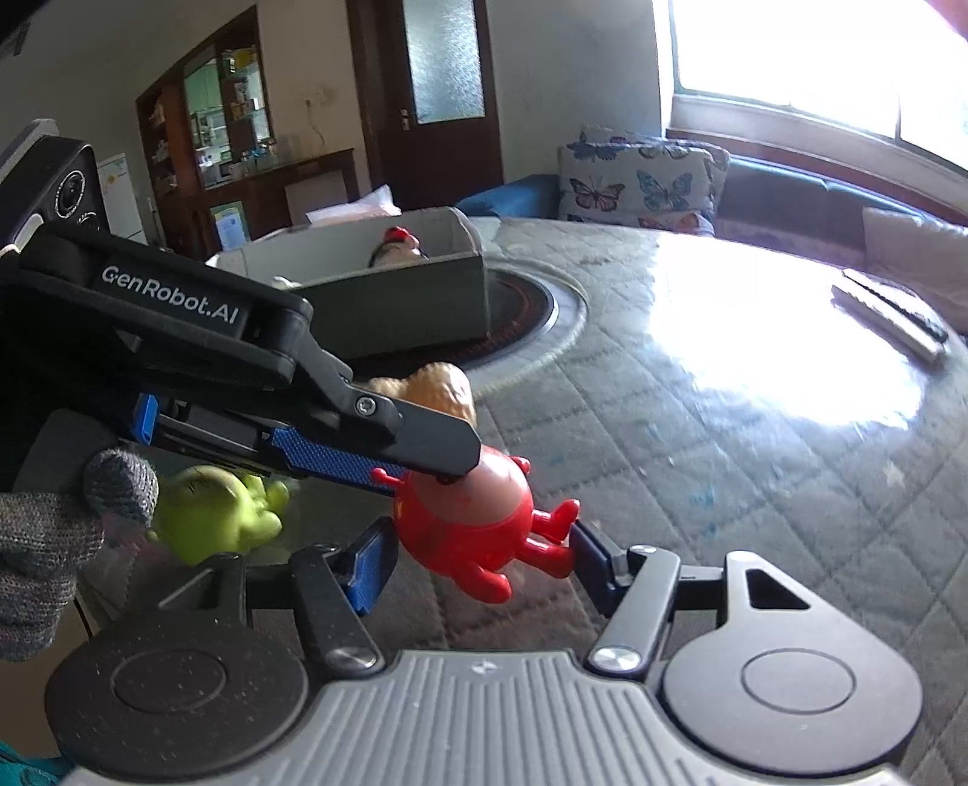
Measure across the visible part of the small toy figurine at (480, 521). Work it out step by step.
Real size ≈ 3.9 cm
Edges: (471, 471), (497, 603)
Size in the image = √((497 − 471)² + (603 − 471)²) = 135 px
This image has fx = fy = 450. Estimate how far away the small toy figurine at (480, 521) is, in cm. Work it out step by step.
Distance = focal length × real size ÷ size in the image = 450 × 3.9 ÷ 135 = 13.0 cm
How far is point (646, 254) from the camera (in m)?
0.48
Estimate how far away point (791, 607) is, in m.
0.06
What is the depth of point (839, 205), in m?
1.21
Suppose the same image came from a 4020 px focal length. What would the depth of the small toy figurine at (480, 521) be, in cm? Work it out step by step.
Distance = focal length × real size ÷ size in the image = 4020 × 3.9 ÷ 135 = 116.1 cm
